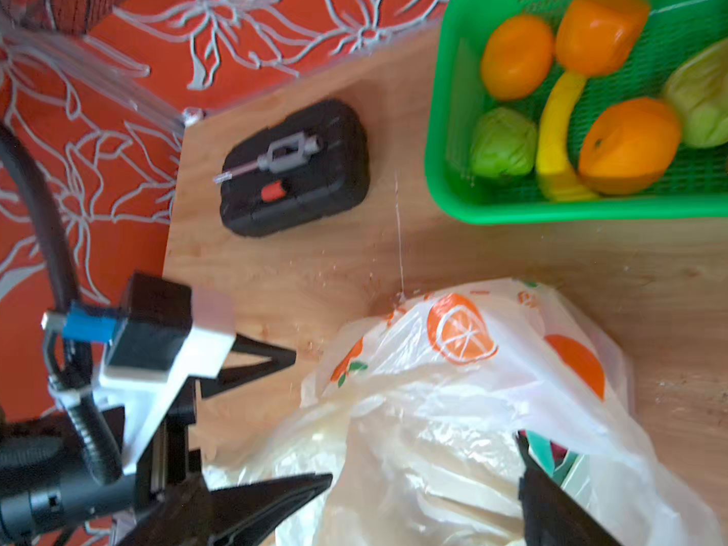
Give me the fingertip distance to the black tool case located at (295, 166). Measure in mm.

448 millimetres

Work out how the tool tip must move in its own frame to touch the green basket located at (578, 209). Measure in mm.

right 170 millimetres, then up 21 millimetres, then forward 206 millimetres

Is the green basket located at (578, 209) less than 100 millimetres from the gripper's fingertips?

no

